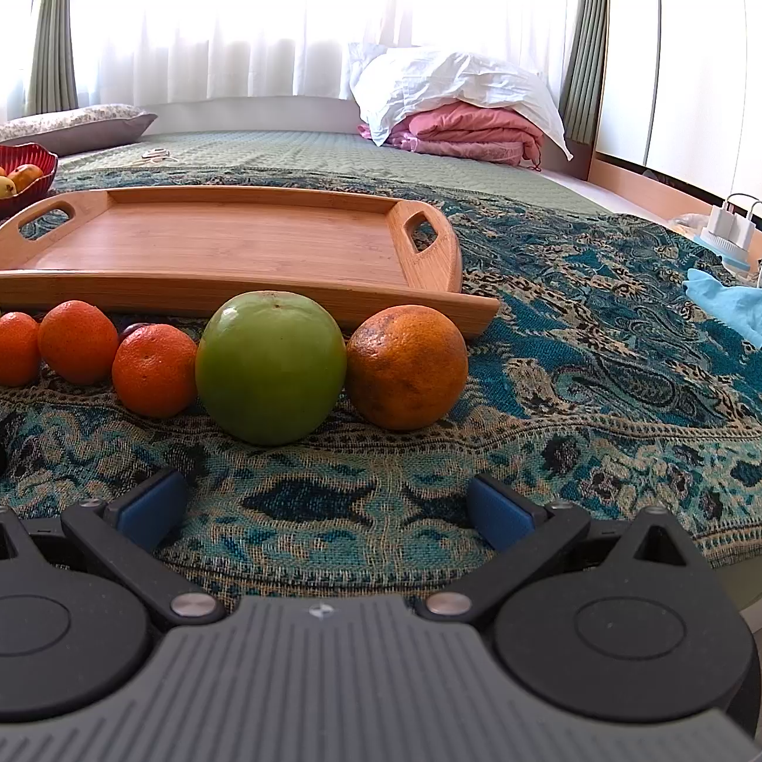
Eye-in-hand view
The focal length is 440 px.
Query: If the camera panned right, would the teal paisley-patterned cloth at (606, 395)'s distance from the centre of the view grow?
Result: no
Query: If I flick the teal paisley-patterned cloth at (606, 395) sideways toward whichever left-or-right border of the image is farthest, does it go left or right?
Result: left
